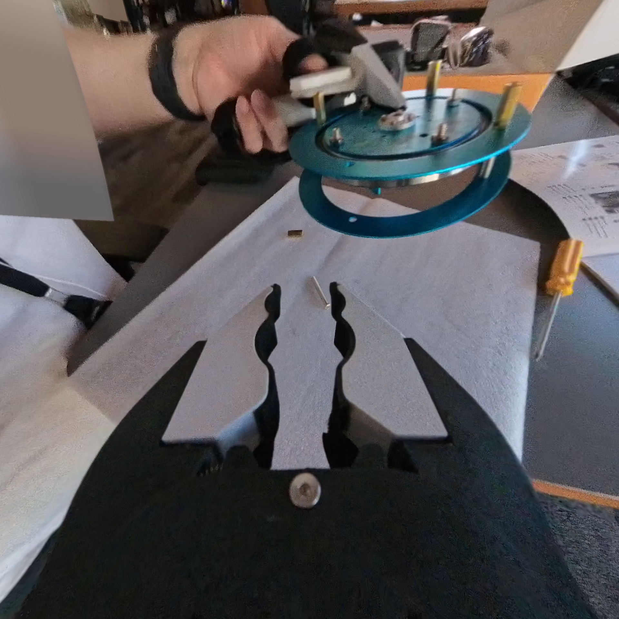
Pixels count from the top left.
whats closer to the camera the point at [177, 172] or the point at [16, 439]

Going with the point at [16, 439].

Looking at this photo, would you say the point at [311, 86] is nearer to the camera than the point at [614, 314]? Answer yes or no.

yes

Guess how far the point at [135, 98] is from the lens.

Looks like 25.3 centimetres.

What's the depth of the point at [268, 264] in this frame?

Approximately 24.9 centimetres.

